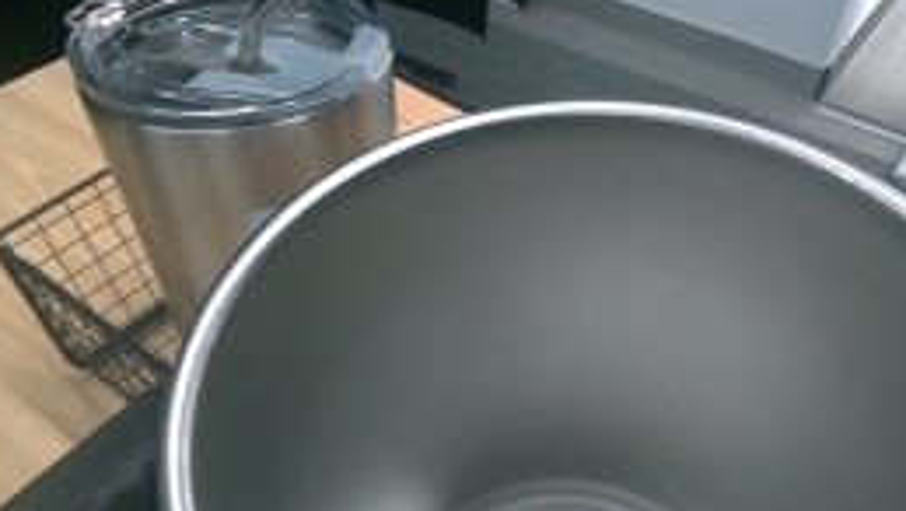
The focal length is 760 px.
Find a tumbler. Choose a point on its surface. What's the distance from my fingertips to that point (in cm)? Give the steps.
Where the fingertips would meet: at (590, 397), depth ≈ 11.2 cm
Tumbler: at (225, 127), depth ≈ 19.5 cm
Forward = object depth - fingertip depth = 19.5 - 11.2 = 8.3 cm
Right of the fingertips ≈ -8.7 cm
Down from the fingertips ≈ -6.4 cm
Total distance = sqrt(forward^2 + right^2 + down^2) = sqrt(8.3^2 + (-8.7)^2 + (-6.4)^2) = 13.6 cm
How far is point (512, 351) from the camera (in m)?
0.100
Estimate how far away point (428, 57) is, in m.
1.741
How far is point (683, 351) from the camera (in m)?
0.099
